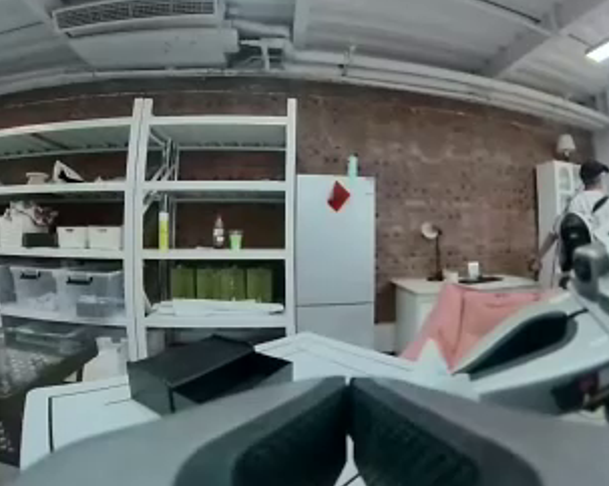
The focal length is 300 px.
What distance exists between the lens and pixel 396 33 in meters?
2.251

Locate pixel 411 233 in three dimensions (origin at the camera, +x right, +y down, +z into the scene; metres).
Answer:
(0.983, -0.080, 2.681)

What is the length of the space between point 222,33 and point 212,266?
1.720 metres

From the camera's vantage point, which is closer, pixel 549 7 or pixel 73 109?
pixel 549 7

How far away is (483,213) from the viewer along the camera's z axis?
2.734 m

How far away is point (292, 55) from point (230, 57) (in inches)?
24.36

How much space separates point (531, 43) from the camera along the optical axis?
188.3 cm

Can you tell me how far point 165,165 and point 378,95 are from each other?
6.616 ft

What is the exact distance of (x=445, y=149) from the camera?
8.822ft

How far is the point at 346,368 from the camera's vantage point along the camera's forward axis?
29.49 inches

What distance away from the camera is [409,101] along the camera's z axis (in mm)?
2647

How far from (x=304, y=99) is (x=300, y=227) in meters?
1.352

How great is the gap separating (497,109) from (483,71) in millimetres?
453

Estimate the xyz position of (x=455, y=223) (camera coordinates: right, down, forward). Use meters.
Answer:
(1.461, -0.178, 2.712)

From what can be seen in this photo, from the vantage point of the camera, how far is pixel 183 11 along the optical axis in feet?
5.706

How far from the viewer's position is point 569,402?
0.120 meters

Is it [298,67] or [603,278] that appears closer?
[603,278]

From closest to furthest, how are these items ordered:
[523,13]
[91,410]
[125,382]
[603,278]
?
[603,278]
[91,410]
[125,382]
[523,13]

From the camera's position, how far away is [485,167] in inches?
107.41

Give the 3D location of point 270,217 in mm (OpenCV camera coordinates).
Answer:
(-286, -208, 2514)

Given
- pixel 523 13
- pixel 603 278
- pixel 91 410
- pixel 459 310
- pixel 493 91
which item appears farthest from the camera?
pixel 493 91

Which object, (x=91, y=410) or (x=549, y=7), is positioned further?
(x=549, y=7)

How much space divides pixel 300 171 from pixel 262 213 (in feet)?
1.636
